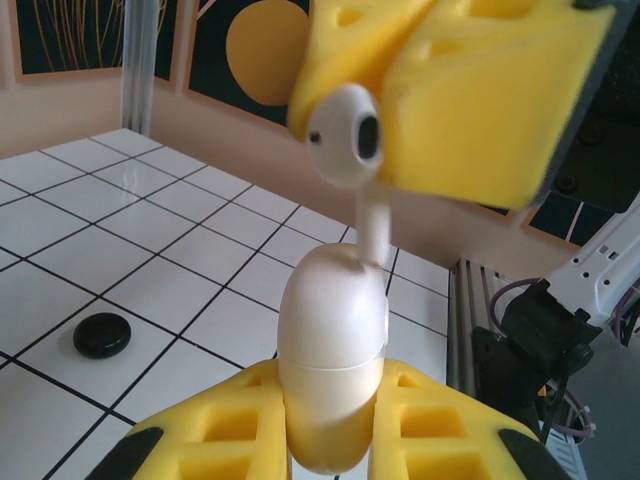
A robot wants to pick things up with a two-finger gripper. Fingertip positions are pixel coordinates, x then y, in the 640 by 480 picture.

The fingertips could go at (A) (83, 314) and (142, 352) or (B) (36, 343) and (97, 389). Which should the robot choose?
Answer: A

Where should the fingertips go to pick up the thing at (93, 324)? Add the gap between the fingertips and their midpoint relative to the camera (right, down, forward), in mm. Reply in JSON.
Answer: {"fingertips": [[60, 343], [141, 336]], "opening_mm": 70, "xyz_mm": [-209, 95, 380]}

